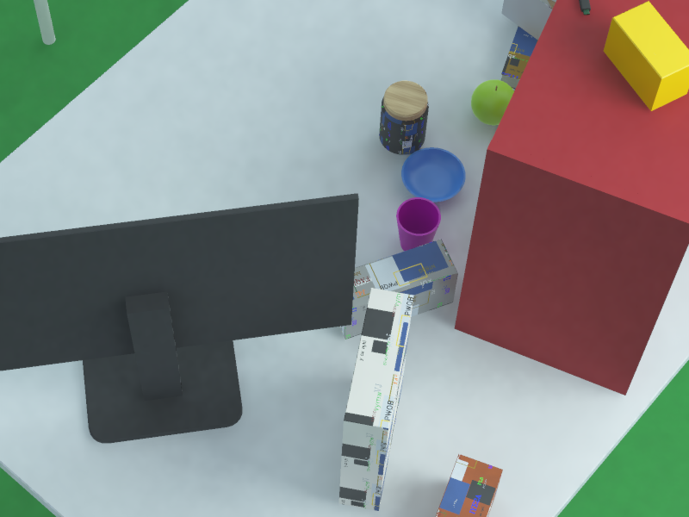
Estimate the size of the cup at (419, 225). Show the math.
Real size ≈ 7.4 cm
Opposite edges: (415, 197), (422, 244)
Size in pixels = √((422 - 415)² + (244 - 197)²) = 48 px
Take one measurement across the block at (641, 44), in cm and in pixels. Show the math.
Real size ≈ 12.8 cm
Opposite edges: (618, 15), (681, 95)
Size in pixels = √((681 - 618)² + (95 - 15)²) = 102 px
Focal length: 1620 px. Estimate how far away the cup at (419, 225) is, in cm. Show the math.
Depth = focal length × real size / size in pixels = 1620 × 7.4 / 48 = 249.8 cm
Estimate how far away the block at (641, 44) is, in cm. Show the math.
Depth = focal length × real size / size in pixels = 1620 × 12.8 / 102 = 203.3 cm
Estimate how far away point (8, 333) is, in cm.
214.3
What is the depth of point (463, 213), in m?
2.506
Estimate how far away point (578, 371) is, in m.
2.359
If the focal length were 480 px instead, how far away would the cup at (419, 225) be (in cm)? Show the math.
Depth = focal length × real size / size in pixels = 480 × 7.4 / 48 = 74.0 cm
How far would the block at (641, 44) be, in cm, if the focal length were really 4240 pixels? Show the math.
Depth = focal length × real size / size in pixels = 4240 × 12.8 / 102 = 532.1 cm
